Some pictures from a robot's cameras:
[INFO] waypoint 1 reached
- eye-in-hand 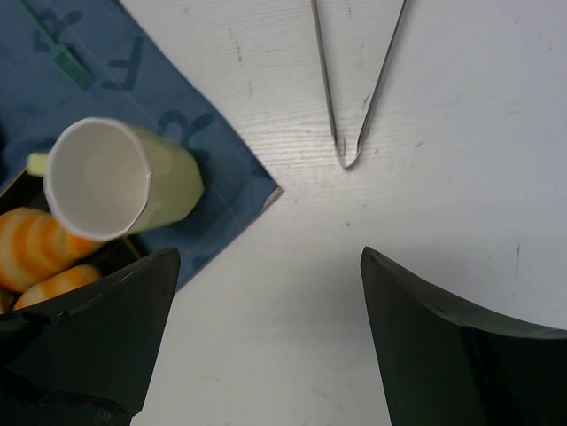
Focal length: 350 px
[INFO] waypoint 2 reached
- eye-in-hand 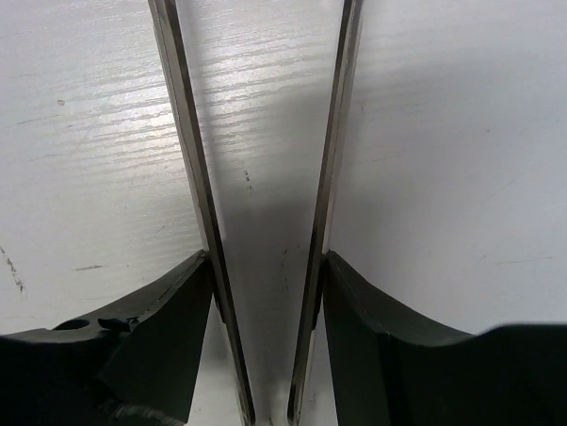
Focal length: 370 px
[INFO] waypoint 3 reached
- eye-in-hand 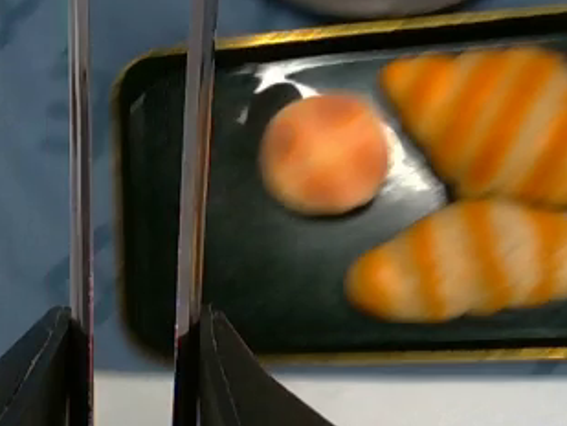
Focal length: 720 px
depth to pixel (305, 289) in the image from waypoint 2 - 15.1 cm
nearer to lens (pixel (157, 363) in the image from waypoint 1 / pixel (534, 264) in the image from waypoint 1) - Pixel (534, 264) in the image from waypoint 1
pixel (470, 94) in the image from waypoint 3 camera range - 38.2 cm
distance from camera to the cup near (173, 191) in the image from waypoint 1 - 26.0 cm
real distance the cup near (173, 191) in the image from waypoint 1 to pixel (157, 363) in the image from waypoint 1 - 20.4 cm
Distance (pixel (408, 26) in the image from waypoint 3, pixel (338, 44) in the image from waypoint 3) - 3.8 cm
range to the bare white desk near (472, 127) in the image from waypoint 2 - 13.7 cm
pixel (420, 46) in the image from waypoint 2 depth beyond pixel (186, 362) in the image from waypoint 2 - 2.2 cm
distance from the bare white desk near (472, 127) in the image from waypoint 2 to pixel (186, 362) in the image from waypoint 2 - 12.8 cm
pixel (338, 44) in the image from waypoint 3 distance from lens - 42.1 cm
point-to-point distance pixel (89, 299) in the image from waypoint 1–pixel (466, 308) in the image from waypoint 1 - 9.5 cm
